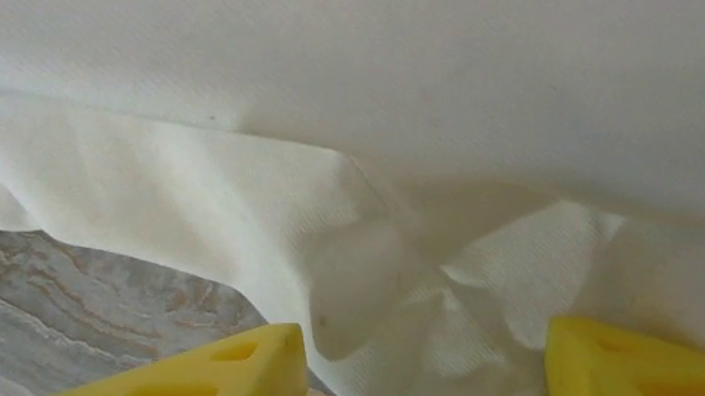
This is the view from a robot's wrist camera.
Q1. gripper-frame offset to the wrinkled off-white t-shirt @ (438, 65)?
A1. Right: 0.3 cm / up: 3.8 cm / forward: 3.1 cm

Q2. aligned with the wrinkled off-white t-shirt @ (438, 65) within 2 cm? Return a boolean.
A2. False

